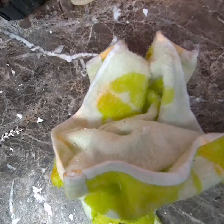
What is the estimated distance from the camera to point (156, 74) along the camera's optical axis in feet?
0.537

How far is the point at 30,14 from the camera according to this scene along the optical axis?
0.751 feet

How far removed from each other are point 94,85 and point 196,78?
0.106 m

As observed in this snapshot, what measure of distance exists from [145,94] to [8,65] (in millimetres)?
175

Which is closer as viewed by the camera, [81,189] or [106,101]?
[81,189]

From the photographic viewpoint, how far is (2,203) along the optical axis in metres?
0.201

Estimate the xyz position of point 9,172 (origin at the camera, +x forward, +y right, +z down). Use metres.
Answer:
(0.205, -0.127, 0.070)

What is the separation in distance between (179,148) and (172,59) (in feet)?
0.208

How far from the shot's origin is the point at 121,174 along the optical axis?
0.387 feet

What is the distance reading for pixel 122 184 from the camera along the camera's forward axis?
0.121 metres

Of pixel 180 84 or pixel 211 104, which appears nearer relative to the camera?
pixel 180 84

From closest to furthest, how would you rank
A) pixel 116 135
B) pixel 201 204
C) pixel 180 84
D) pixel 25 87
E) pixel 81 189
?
1. pixel 81 189
2. pixel 116 135
3. pixel 180 84
4. pixel 201 204
5. pixel 25 87

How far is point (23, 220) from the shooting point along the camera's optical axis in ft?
0.648

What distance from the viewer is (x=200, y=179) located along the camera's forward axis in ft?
0.480

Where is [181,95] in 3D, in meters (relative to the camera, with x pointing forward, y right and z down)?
(0.164, 0.053, -0.011)

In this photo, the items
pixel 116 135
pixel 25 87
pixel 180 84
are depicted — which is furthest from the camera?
pixel 25 87

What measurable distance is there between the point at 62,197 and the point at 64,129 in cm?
8.4

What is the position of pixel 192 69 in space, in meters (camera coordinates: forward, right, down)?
(0.205, 0.076, -0.038)

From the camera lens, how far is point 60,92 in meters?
0.215

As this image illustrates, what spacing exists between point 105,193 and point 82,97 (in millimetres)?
115

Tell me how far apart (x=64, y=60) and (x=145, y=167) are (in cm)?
15.1

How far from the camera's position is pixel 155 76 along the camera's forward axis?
164 millimetres

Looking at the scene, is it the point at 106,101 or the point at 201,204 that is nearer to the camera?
the point at 106,101
